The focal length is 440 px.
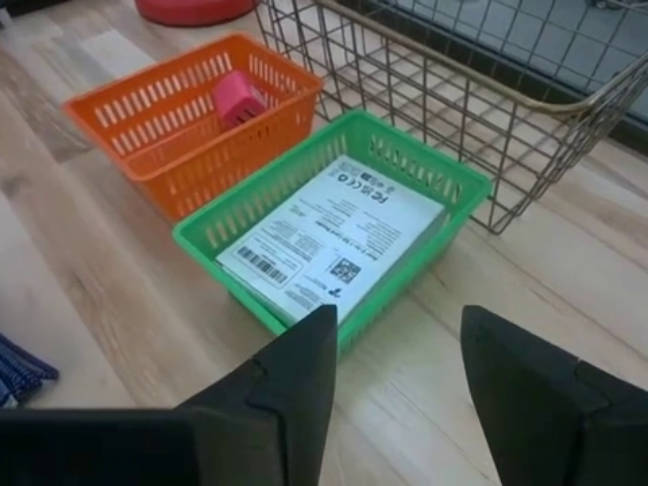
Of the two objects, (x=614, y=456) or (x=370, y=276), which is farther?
(x=370, y=276)

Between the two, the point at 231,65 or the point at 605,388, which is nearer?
the point at 605,388

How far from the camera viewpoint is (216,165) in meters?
0.30

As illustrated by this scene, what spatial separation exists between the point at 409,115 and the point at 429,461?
0.29 metres

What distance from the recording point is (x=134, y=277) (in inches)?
11.70

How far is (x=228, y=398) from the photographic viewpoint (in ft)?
0.20

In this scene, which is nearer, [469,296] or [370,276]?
[370,276]

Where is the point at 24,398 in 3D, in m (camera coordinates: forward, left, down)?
(0.249, 0.161, 0.085)

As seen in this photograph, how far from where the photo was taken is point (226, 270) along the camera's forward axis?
25.0 cm

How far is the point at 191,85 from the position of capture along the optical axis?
375 millimetres

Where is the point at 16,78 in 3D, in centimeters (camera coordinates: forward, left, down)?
(45.6, 30.1, -16.1)

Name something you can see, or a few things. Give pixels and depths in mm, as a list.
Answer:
- green basket [236,292]: 221 mm
- orange basket [155,135]: 373 mm
- white printed card [330,236]: 261 mm

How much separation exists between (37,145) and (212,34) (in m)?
0.22

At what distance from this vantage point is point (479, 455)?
0.703 feet

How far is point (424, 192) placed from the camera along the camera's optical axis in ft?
0.93

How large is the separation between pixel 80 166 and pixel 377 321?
0.27 metres

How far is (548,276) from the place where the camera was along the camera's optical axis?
0.911ft

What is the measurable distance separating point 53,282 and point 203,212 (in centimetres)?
12.6
